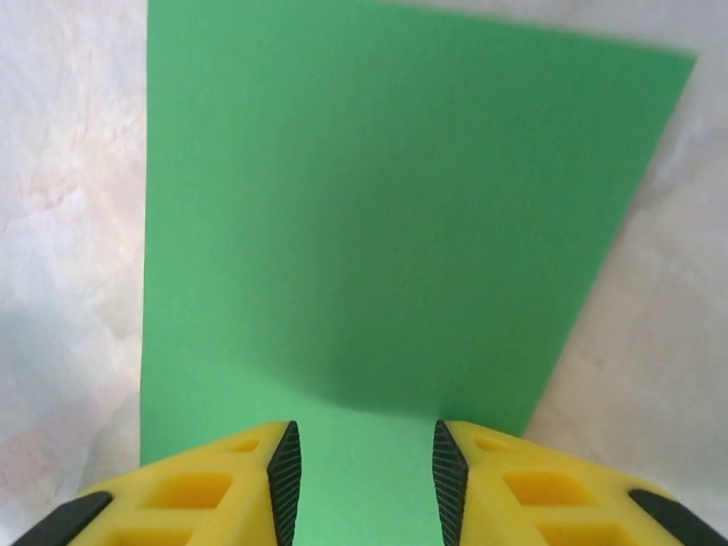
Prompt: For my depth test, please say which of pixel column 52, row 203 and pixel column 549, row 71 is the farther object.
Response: I think pixel column 52, row 203.

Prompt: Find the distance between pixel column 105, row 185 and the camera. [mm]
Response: Depth: 113 millimetres.

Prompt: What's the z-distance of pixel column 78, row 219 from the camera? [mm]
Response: Somewhere near 120 millimetres.

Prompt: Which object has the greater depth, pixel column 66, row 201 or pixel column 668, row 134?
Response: Pixel column 66, row 201 is the farther one.

